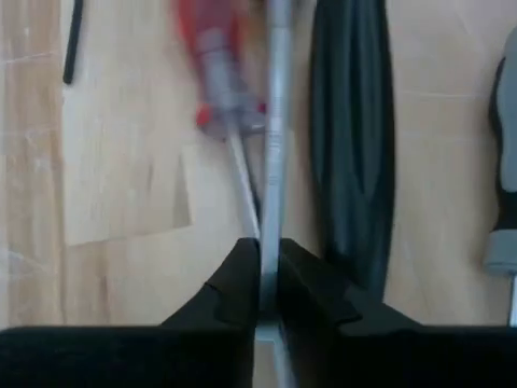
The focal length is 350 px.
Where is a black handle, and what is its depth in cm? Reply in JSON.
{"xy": [351, 140], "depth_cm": 11.3}
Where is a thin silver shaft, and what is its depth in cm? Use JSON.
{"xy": [271, 128], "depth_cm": 12.2}
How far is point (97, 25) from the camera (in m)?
0.161
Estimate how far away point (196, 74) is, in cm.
15.3
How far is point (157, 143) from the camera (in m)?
0.146
